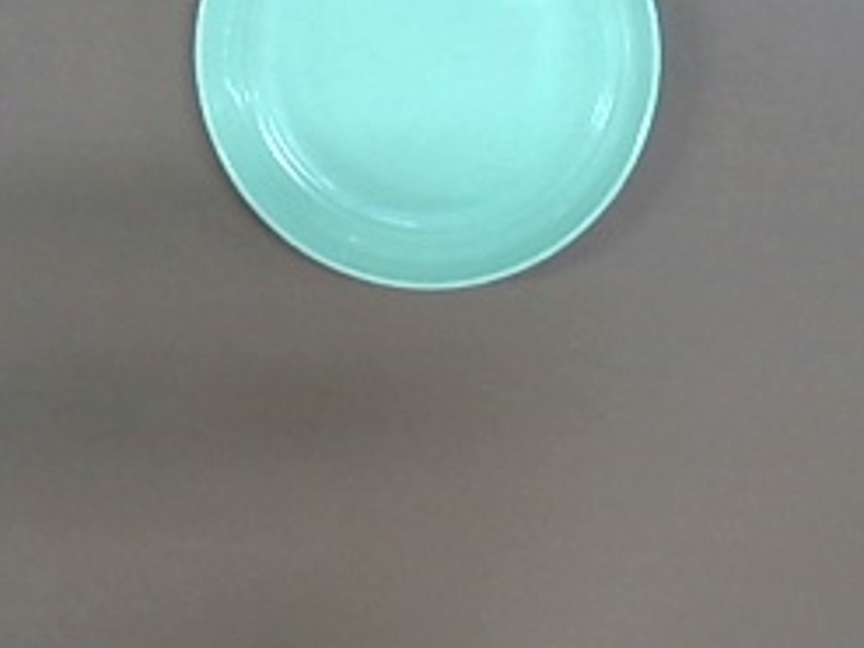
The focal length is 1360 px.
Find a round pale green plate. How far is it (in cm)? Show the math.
Pixel: (425, 26)
Edges: (197, 56), (659, 56)
Size in pixels = 659 - 197 = 462 px
Real size: about 19.8 cm
Distance = focal length * real size / size in pixels = 1360 * 19.8 / 462 = 58.3 cm
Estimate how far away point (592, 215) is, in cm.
58.7
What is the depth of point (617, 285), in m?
0.62
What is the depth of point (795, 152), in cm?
60.7
